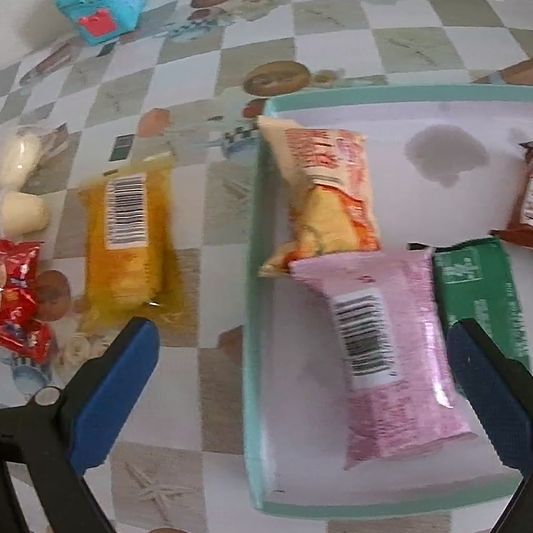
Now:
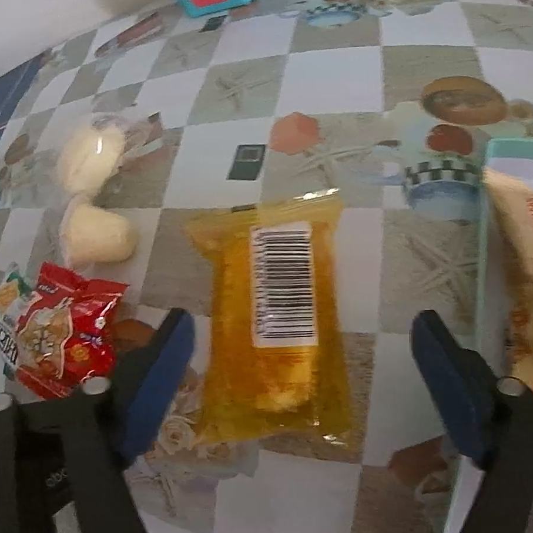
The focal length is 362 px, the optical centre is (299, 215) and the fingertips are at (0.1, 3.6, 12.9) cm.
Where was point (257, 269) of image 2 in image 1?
[109, 201]
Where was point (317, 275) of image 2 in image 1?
[149, 203]
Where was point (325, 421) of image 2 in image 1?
[159, 302]
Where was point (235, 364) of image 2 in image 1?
[97, 264]
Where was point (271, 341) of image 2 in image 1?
[117, 245]
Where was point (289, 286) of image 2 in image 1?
[129, 210]
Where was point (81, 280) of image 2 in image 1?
[12, 245]
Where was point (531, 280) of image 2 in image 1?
[287, 184]
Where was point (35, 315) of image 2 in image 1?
out of view
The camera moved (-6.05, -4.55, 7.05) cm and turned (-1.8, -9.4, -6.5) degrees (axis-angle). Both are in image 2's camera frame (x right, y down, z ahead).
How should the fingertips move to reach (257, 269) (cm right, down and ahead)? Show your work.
Match in image 1: (109, 201)
Lens distortion: noticeable, but triangulation still works here
Without the rotation = (109, 201) rotated by (1.8, 9.4, 6.5) degrees = (182, 174)
Parallax in y = 174 - 269 = -95 px
Pixels from centre = 174 - 215 = -41 px
Depth = (focal length × move down - pixels from centre × move ahead) / parallax = (362 × (-4.55) - (-41) × 7.05) / (-95) = (-1647.1 - (-289.05)) / (-95) = -1358.05 / (-95) = 14.3 cm
Right of the camera = (x - centre x) × depth / focal length = (257 - 299) × 14.3 / 362 = -1.7 cm
Down from the camera = (y - centre y) × depth / focal length = (269 - 215) × 14.3 / 362 = 2.1 cm
From the fingertips = (right, down, depth) - fingertips = (-1.7, 2.1, 14.3) - (0.1, 3.6, 12.9) = (-1.8, -1.5, 1.4) cm
Between the fingers? no
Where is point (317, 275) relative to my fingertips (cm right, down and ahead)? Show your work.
Match in image 1: (149, 203)
Lens distortion: too large to triangulate
Estimated depth ≈ 14.0 cm
Right of the camera = (x - centre x) × depth / focal length = (317 - 299) × 14.0 / 362 = 0.7 cm
Down from the camera = (y - centre y) × depth / focal length = (275 - 215) × 14.0 / 362 = 2.3 cm
From the fingertips = (right, down, depth) - fingertips = (0.7, 2.3, 14.0) - (0.1, 3.6, 12.9) = (0.6, -1.3, 1.1) cm
Between the fingers? maybe
